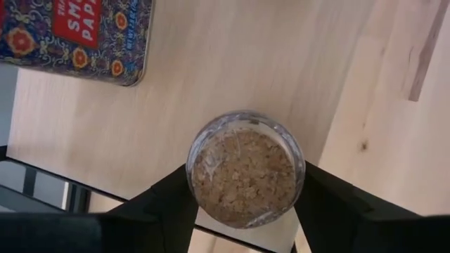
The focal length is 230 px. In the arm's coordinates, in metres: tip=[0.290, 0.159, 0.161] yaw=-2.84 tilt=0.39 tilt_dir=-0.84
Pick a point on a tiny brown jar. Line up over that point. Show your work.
Tiny brown jar: at (245, 168)
Where the gripper would land: (247, 168)
Gap right in the image ~ 0.002 m
Gap up in the image ~ 0.007 m
Image right, in the arm's axes = (cos(yaw), sin(yaw)) = (cos(-2.84), sin(-2.84)) = (-0.955, -0.297)
Image up, in the arm's axes = (-sin(yaw), cos(yaw)) = (0.297, -0.955)
Move = gap right * image right + gap up * image up = 0.002 * (-0.955, -0.297) + 0.007 * (0.297, -0.955) = (0.000, -0.007) m
Goal = tip + move = (0.290, 0.159) + (0.000, -0.007) = (0.290, 0.152) m
Length of the move = sqrt(0.000**2 + (-0.007)**2) = 0.007 m
Lined up before the move (within 0.02 m)? 0.007 < 0.02, so yes
